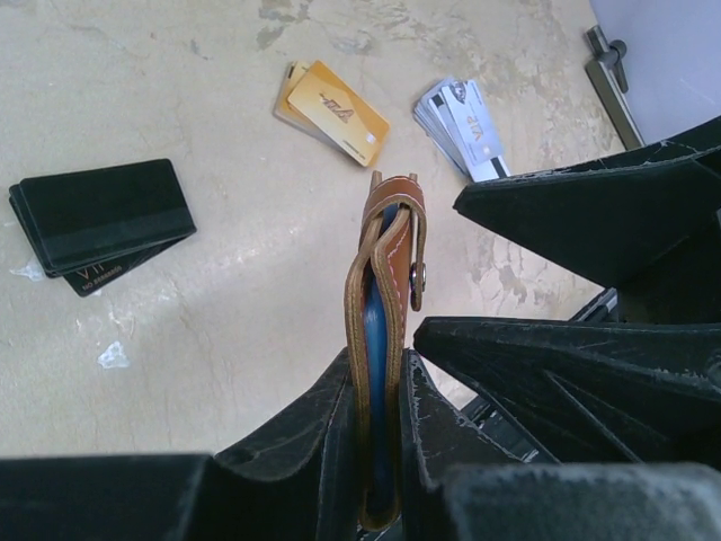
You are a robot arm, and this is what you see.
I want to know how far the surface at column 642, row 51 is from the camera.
Somewhere near 68.1 cm.
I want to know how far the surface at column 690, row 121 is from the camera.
Somewhere near 66.8 cm.
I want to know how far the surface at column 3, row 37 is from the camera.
Somewhere near 32.0 cm.
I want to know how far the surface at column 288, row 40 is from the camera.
Somewhere near 42.5 cm.
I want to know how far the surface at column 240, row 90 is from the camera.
Somewhere near 39.5 cm.
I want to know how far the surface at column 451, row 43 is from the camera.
Somewhere near 53.2 cm.
